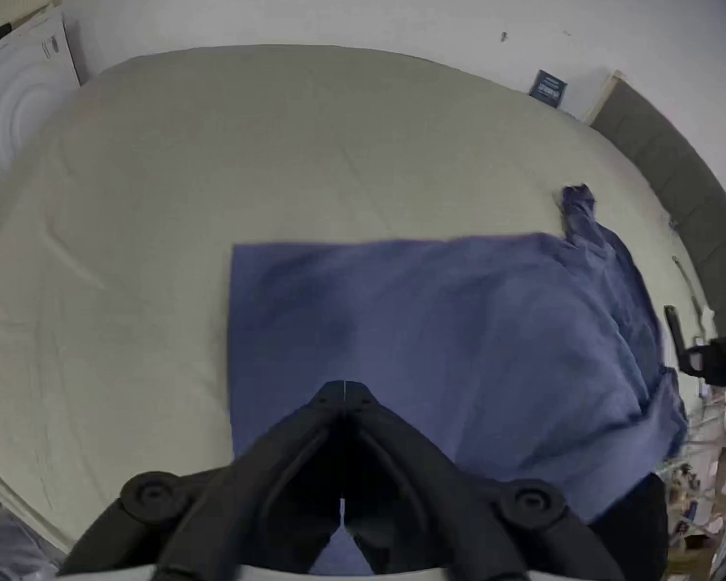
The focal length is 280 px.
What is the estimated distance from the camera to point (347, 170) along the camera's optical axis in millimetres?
301

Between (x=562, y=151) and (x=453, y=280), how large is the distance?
595 millimetres

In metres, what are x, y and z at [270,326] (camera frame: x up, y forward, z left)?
(-0.029, 0.205, 0.072)

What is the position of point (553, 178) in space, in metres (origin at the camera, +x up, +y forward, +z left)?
(0.207, 0.419, -0.371)

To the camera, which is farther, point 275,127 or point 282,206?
point 275,127

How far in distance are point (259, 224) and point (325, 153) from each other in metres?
0.134

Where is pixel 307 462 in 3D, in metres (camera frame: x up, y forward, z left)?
(-0.049, 0.068, 0.015)

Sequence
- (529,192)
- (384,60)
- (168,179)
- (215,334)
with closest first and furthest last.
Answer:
(215,334)
(168,179)
(529,192)
(384,60)

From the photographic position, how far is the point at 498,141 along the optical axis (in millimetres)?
431

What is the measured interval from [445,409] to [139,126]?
55.1 cm

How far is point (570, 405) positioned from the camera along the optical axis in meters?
0.214

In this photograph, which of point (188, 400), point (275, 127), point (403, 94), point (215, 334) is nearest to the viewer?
point (188, 400)

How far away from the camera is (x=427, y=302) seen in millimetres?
239

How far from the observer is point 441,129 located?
399 millimetres

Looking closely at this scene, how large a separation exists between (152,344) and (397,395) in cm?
20.0

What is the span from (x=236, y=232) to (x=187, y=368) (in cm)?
13.2

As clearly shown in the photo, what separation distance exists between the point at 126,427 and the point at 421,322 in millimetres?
261

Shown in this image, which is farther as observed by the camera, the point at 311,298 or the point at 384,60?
the point at 384,60

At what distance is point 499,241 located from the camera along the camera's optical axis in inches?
11.35

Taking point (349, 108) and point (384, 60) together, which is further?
point (384, 60)

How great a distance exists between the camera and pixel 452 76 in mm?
614

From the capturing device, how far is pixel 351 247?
25.0 centimetres

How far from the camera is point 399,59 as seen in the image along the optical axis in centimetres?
60.4
